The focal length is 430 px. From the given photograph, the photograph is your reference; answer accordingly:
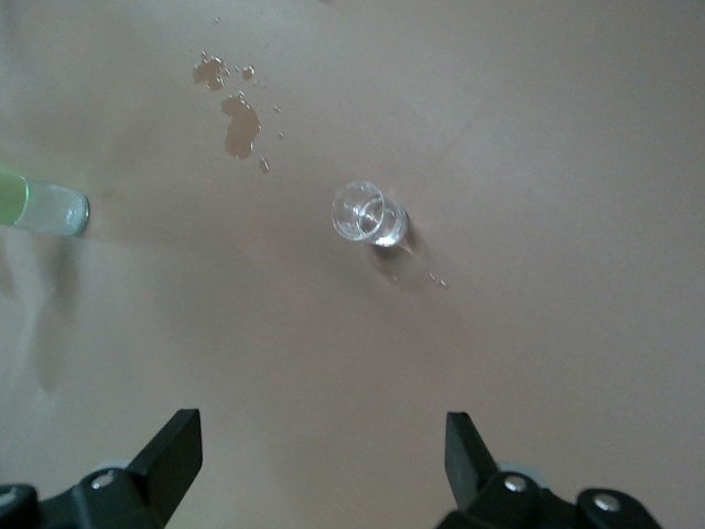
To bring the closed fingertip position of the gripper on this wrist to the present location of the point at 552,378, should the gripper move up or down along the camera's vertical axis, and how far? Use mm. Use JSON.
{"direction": "down", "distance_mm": 24}

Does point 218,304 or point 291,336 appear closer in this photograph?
point 291,336

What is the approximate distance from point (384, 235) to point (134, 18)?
1.884 ft

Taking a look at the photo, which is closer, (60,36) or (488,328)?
(488,328)

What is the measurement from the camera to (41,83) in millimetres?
772

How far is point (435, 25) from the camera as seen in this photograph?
400mm

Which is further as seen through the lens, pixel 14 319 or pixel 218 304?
pixel 14 319

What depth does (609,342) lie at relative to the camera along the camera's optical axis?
11.88 inches

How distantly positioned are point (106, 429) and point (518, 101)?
62.1 cm

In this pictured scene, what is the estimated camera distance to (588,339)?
308 mm

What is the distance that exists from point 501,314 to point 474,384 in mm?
60

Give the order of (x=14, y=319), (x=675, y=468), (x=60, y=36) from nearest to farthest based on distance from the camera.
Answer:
(x=675, y=468) < (x=14, y=319) < (x=60, y=36)

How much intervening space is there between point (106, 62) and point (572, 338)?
2.513ft

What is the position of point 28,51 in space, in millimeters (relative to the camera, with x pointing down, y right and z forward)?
(-413, -628, 812)

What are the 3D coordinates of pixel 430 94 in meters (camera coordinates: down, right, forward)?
(-0.160, 0.069, 0.394)

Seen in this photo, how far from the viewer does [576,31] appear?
33.9 centimetres

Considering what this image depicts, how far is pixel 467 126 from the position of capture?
0.373 meters

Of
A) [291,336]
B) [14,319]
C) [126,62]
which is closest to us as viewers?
[291,336]

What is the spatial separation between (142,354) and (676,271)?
22.27 inches

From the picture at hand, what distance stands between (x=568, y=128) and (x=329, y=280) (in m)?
0.245

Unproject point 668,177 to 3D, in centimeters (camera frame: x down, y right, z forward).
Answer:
(-6.2, 22.0, 29.7)

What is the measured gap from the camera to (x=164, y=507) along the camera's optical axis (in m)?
0.121

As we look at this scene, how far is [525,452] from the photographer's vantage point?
0.319 metres

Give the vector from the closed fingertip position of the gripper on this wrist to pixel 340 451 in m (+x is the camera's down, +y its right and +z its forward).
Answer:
(0.111, -0.002, 0.229)

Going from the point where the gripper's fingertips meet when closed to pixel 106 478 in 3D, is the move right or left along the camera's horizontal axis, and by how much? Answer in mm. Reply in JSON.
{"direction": "left", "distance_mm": 52}

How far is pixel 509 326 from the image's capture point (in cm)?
33.6

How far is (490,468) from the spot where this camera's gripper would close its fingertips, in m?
0.068
